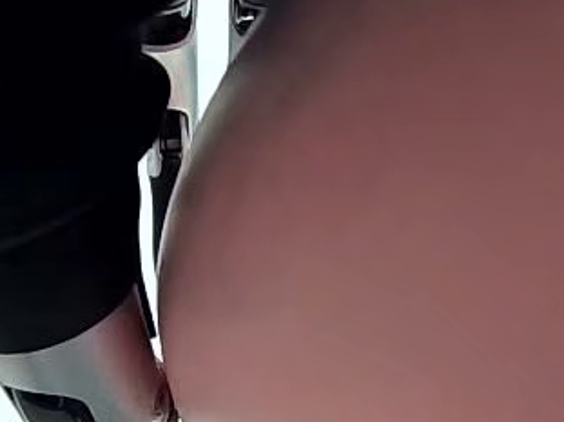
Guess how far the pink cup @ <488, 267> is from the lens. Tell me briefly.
Around 5.4 centimeters.

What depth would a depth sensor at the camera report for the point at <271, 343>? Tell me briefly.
7.5 centimeters, roughly.

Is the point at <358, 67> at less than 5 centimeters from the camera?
Nope

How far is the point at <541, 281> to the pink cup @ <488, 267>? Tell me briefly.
Looks like 0.4 centimeters.

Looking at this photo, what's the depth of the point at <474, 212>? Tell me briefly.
Maybe 5.4 centimeters.

